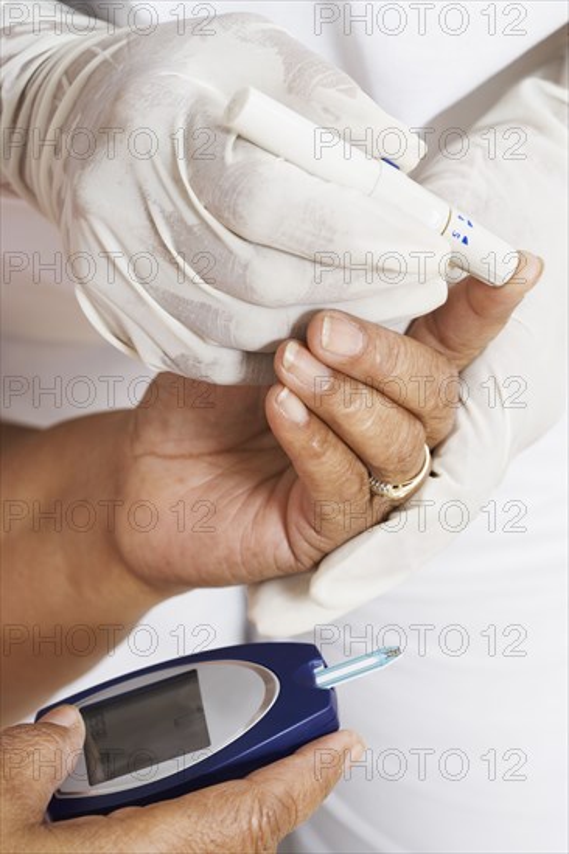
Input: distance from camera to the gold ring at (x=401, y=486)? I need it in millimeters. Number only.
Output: 497
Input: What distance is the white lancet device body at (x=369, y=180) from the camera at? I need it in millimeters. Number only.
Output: 426
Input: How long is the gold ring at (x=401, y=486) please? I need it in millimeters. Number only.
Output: 21
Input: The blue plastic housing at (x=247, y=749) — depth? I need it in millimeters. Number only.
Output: 456
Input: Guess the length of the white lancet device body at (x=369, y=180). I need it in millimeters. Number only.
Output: 94
